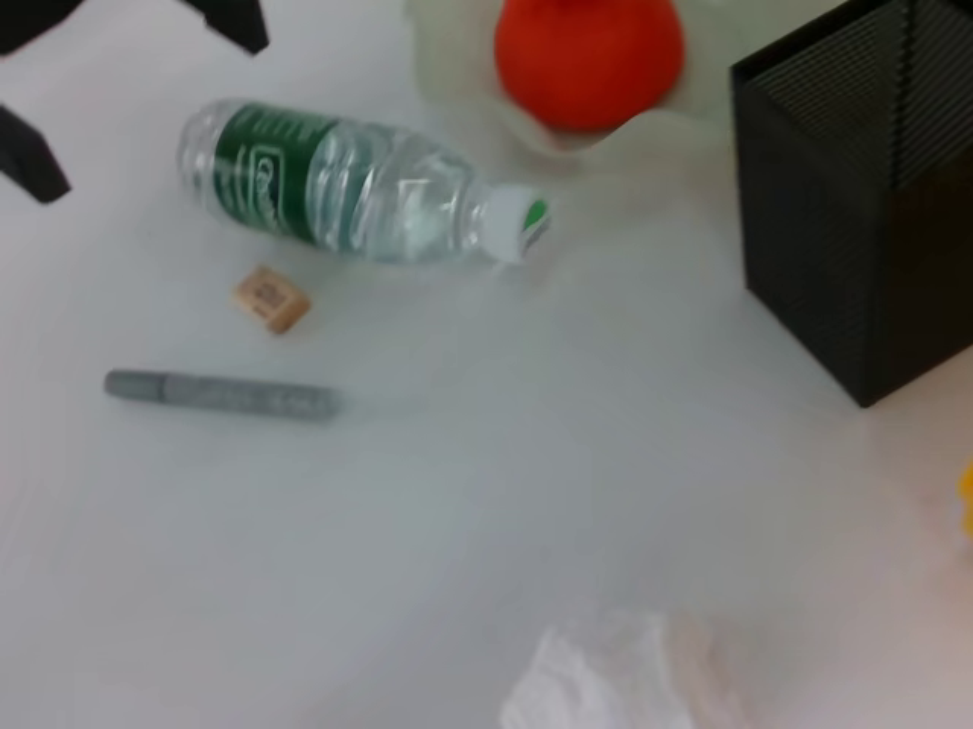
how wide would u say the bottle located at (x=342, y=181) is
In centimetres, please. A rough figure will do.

Maybe 6 cm.

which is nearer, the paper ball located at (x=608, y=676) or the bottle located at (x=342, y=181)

The nearer one is the paper ball.

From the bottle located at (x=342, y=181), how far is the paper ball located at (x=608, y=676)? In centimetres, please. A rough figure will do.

Just about 22 cm.

